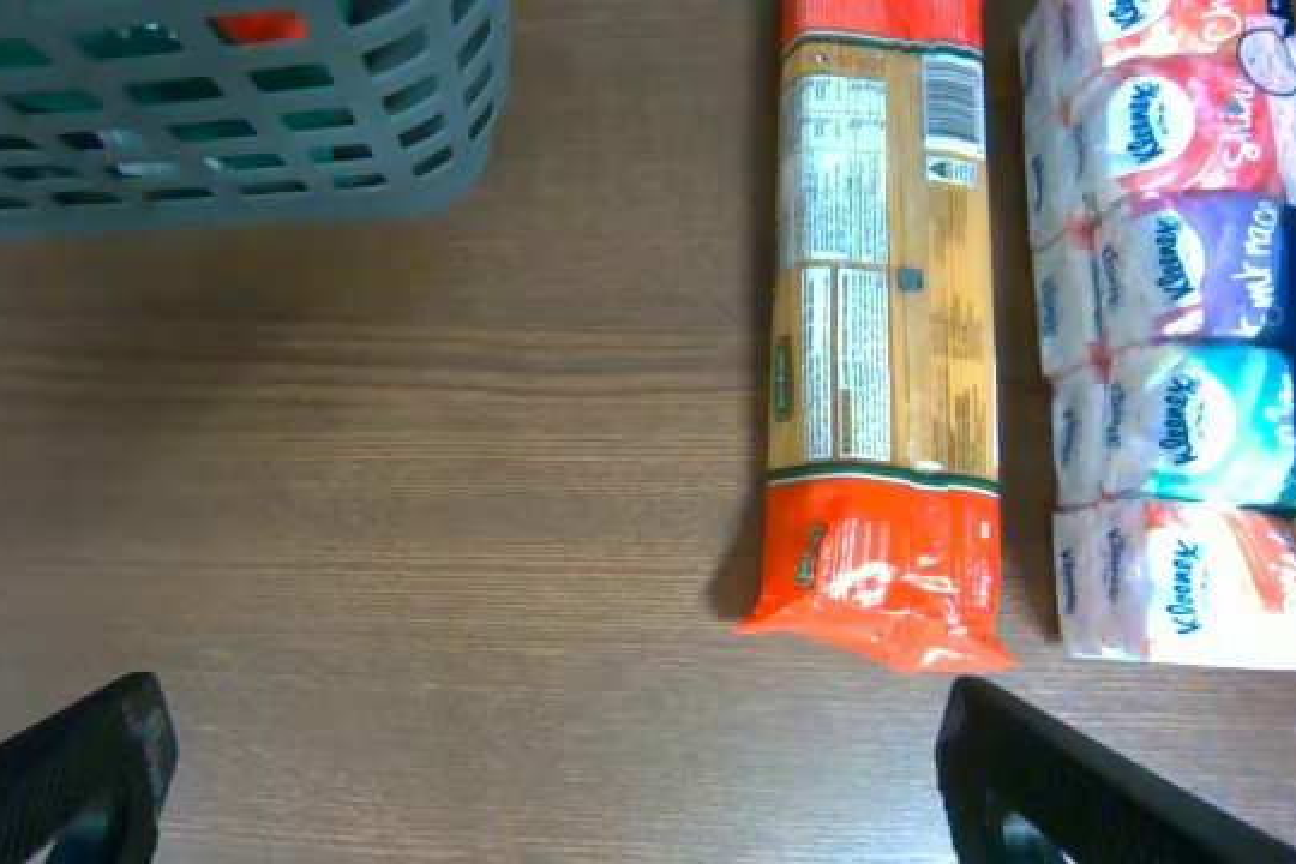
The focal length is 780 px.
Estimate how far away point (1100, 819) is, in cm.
6.7
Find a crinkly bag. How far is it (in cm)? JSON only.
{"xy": [1191, 248], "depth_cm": 26.0}
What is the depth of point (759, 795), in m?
0.29
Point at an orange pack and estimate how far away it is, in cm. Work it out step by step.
Position in the image: (882, 572)
Opposite edges: (774, 336), (992, 336)
Span in pixels = 992 - 774 = 218 px
Physical span ≈ 8.1 cm
Distance = focal length · physical span / span in pixels = 780 · 8.1 / 218 = 29.0 cm
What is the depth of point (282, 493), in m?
0.32
